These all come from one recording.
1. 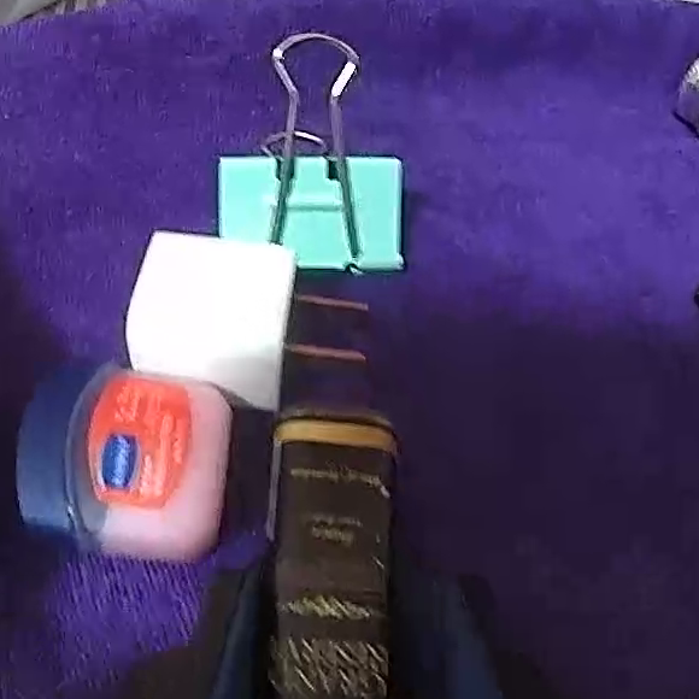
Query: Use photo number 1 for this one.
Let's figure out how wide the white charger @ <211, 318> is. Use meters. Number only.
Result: 0.029
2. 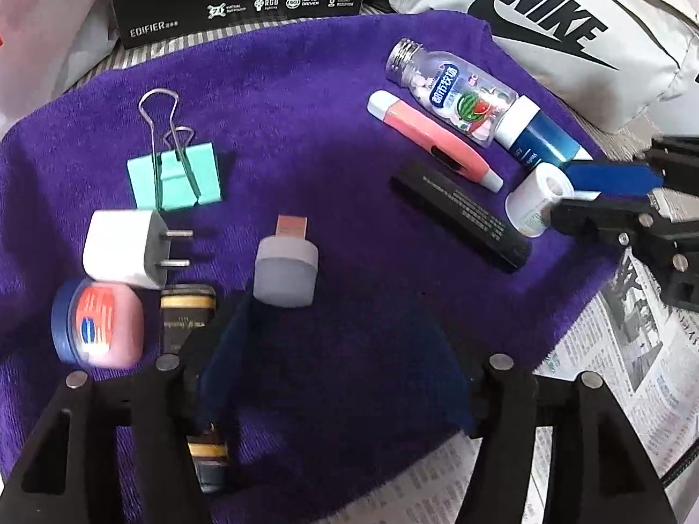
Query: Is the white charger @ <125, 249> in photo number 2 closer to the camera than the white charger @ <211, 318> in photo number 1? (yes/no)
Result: Yes.
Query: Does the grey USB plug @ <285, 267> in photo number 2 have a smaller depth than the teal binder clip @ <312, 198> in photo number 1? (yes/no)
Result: Yes.
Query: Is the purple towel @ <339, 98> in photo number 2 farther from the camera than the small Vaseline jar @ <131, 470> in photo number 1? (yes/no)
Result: Yes.
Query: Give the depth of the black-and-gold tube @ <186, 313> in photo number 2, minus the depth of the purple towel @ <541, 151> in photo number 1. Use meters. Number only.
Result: -0.096
